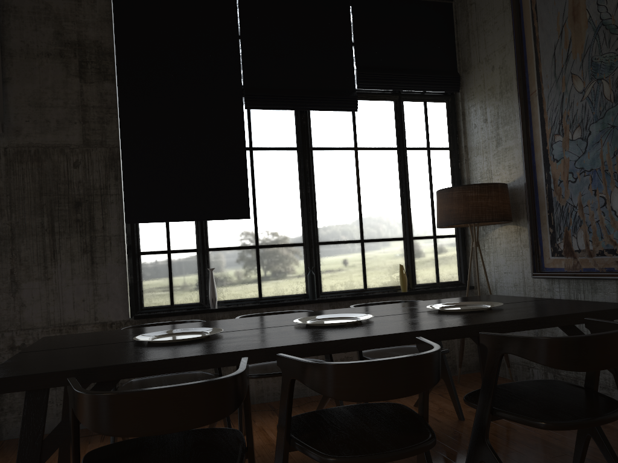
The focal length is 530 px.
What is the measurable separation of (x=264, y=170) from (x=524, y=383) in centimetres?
345

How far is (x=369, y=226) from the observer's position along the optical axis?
598 centimetres

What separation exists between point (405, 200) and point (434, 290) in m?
1.07

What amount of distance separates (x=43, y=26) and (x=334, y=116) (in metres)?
2.97

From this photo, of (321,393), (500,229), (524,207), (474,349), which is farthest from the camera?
(474,349)

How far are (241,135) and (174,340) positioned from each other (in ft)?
9.86

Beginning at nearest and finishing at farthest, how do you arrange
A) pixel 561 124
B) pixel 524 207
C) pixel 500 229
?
pixel 561 124
pixel 524 207
pixel 500 229

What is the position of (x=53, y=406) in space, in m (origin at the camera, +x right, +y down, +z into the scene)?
(-2.33, 1.44, 4.88)

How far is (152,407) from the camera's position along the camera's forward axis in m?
1.92

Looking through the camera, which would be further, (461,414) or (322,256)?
(322,256)

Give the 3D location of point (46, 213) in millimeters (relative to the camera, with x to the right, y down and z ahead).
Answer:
(-2423, -329, 4931)

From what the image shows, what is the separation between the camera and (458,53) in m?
6.30

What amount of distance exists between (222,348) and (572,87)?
12.6ft

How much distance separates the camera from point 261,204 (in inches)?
222

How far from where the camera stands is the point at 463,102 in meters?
6.28

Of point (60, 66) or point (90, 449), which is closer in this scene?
point (90, 449)

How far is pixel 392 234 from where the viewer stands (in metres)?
6.06

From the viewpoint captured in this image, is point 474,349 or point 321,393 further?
point 474,349

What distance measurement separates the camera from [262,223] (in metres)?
5.63

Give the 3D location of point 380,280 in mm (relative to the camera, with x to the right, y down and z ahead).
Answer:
(802, 351, 5995)

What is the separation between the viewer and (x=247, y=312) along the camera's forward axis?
5.44 m

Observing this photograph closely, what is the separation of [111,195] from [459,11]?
4.45m

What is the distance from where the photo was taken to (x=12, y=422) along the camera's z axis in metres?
4.78
